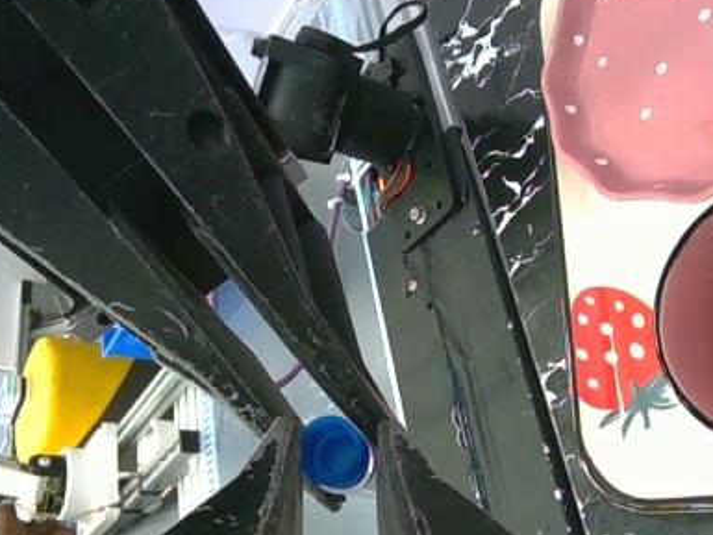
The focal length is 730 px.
(1) From pixel [563, 6], how far is pixel [604, 21] (cm)? No need to be exact. Say it as you would aloud.
Solution: Three centimetres
(2) Give the depth of pixel [563, 6] relative to the camera. Give it in cm. No need to be exact. Say it as you would aloud.
Solution: Forty-six centimetres
(3) Camera-to-pixel [243, 450] range (cm)? No need to be exact. Say it as you would aloud.
Solution: Seventy-seven centimetres
(4) Who's closer to the camera, pixel [604, 21] or pixel [137, 2]?
Solution: Pixel [137, 2]
(5) farther from camera: pixel [362, 311] or pixel [143, 45]?
Solution: Pixel [362, 311]
(6) How far from pixel [137, 2] is pixel [362, 311] (cm)? No need to be exact. Say it as you would aloud.
Solution: Forty-nine centimetres
